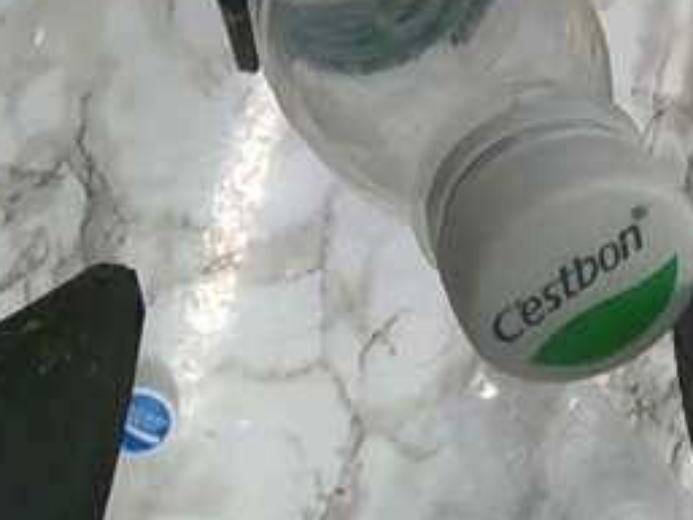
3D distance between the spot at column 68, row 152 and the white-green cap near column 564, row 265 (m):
0.288
